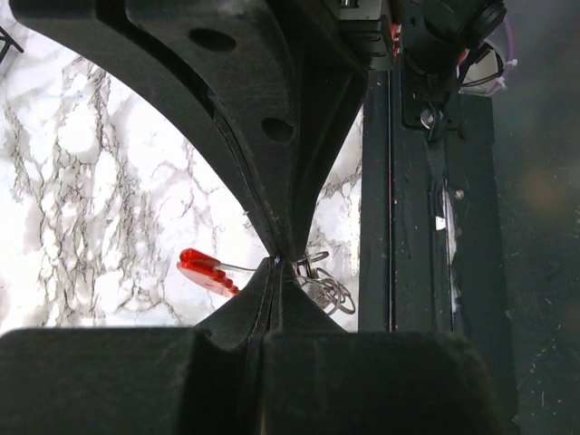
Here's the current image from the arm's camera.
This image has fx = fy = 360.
### Depth reading at pixel 460,251? Tell me briefly.
39.1 cm, roughly.

### Determine the distance from pixel 216,149 to pixel 473,177. Tell me briefly.
approx 39.1 cm

### Is pixel 518,269 farther from the camera than pixel 182,54, or is it the other way around? Answer in a sentence.
Pixel 518,269 is further away.

### How far is pixel 398,225 from me, looking through this camera? Tell me briefly.
Close to 39.9 cm.

### does pixel 473,177 sit closer to the lens than pixel 185,115 does
Yes or no?
no

### Find the distance between pixel 216,149 and the camera. Tell me briefly.
About 10.5 cm from the camera.

